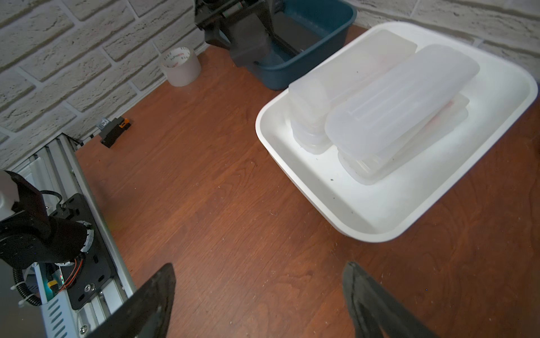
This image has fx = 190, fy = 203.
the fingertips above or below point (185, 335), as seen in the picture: above
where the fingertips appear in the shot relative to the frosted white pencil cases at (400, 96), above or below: below
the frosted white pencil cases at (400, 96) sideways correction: 19.0 centimeters right
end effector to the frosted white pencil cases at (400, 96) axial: 21.0 centimeters
